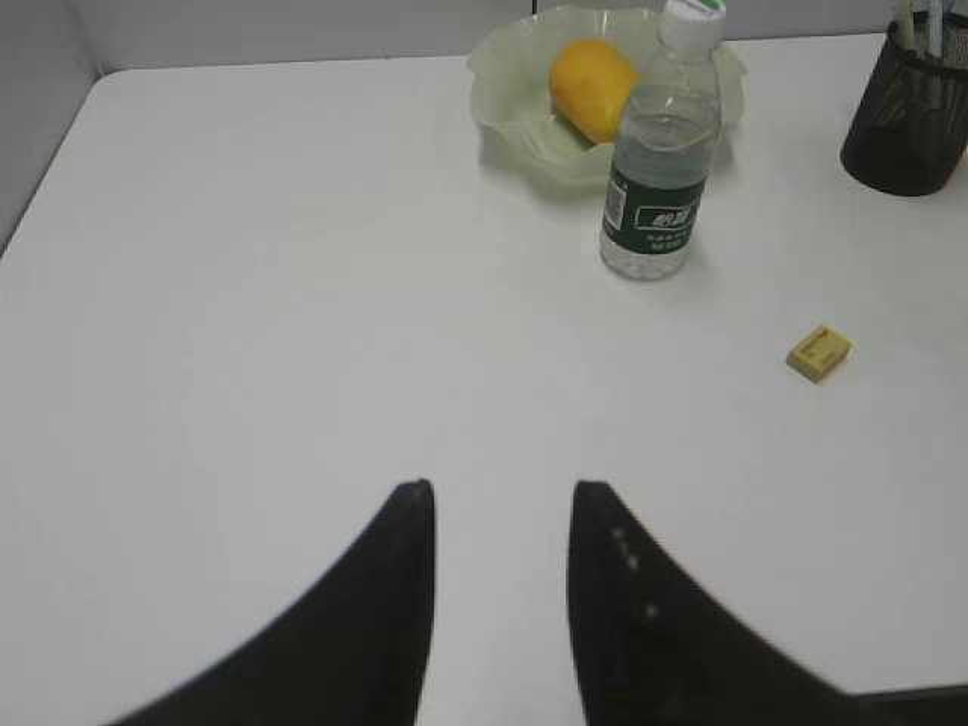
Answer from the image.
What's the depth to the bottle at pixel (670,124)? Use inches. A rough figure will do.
It's roughly 16 in from the lens.

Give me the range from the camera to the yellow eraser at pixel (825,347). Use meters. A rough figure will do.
Looks like 0.44 m.

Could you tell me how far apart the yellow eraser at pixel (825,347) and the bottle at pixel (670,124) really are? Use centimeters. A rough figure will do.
Just about 16 cm.

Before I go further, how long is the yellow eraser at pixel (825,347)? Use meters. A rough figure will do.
around 0.03 m

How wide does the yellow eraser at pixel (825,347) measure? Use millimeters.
Just about 22 mm.

